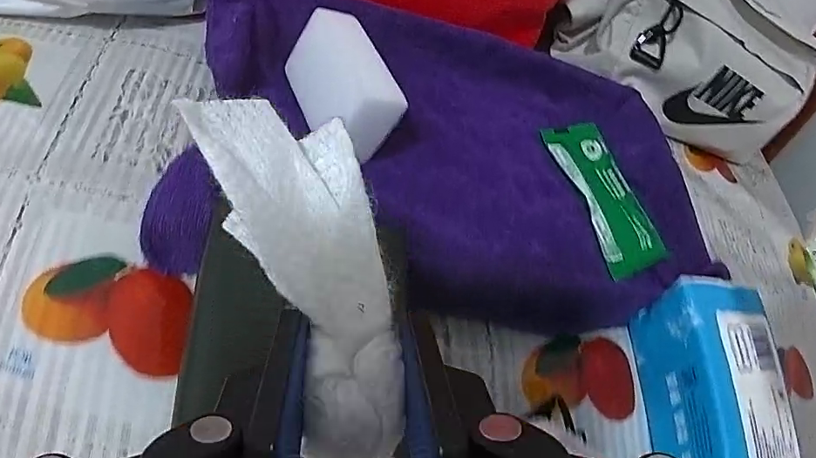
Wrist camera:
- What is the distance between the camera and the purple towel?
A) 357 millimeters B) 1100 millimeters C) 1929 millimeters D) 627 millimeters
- A)
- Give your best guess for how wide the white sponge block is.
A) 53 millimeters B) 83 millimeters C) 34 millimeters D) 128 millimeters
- A)
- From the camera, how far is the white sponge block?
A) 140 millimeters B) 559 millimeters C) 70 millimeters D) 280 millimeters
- D)
